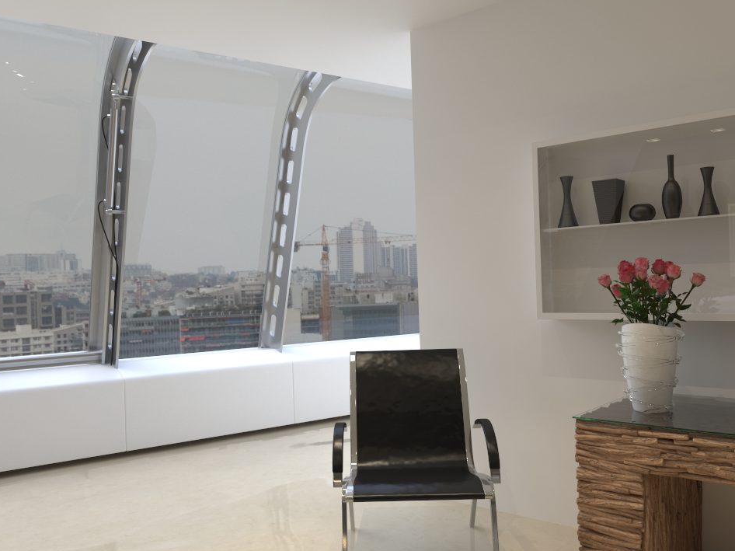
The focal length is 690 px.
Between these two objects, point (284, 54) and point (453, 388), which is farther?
point (284, 54)

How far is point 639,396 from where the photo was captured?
288 cm

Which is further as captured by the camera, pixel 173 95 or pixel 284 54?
pixel 173 95

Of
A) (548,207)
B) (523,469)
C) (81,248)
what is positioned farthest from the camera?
(81,248)

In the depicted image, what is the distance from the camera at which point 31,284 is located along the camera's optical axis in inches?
212

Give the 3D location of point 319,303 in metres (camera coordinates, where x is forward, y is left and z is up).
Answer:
(7.04, 0.49, -0.29)

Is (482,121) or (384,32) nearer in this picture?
(482,121)

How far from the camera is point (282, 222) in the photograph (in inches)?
254

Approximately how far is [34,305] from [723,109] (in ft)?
16.2

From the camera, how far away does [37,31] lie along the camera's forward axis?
4757 mm

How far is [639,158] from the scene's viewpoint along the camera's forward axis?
3.25m

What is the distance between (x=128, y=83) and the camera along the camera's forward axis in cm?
532

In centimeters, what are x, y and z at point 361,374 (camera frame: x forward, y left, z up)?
(372, 3, -53)

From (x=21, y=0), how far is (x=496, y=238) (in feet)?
9.51

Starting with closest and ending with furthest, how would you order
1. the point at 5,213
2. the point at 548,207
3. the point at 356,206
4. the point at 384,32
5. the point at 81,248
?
1. the point at 548,207
2. the point at 384,32
3. the point at 5,213
4. the point at 81,248
5. the point at 356,206

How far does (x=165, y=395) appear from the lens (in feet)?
18.6

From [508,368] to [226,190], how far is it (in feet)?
10.8

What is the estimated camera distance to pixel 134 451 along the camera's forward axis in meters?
5.70

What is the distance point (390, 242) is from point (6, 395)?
393 centimetres

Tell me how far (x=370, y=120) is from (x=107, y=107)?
8.19ft

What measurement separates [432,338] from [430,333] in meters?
0.03

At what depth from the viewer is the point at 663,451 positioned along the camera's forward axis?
8.56 feet

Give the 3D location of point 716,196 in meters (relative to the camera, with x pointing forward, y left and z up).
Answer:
(3.04, -1.53, 0.35)
